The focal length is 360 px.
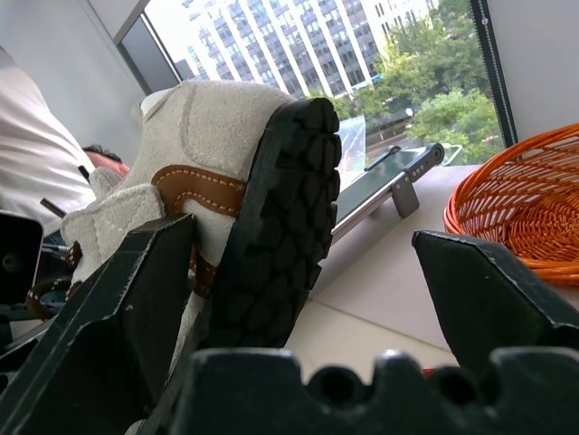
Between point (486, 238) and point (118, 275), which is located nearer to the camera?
point (118, 275)

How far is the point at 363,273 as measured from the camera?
432mm

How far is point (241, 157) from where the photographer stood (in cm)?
10.4

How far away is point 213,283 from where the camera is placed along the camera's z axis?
0.325ft

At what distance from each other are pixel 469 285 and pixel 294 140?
0.184 feet

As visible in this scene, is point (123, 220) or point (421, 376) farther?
point (123, 220)

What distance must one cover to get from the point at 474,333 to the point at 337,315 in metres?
0.324

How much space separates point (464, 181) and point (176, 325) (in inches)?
15.68

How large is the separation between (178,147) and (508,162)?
1.337 feet

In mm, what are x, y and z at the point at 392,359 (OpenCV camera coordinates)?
(17, 22, 56)

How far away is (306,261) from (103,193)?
10.0 cm

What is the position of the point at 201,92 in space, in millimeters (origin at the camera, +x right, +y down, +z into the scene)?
(-27, -41, 115)

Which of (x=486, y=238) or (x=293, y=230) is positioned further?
(x=486, y=238)

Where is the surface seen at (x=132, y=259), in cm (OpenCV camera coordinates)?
(-2.9, 0.8, 6.9)

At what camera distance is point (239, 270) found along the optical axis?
9.5cm

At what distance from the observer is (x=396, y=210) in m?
0.516

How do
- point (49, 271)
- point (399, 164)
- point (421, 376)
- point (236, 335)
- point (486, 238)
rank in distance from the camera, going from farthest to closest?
point (399, 164) > point (486, 238) > point (49, 271) > point (236, 335) > point (421, 376)

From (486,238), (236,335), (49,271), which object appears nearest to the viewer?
(236,335)

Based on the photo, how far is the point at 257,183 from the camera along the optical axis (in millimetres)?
100

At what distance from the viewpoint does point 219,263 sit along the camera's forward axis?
0.333 feet

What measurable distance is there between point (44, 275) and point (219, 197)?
124 millimetres

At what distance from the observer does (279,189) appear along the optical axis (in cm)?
9.7

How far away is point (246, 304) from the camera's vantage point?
0.318 feet
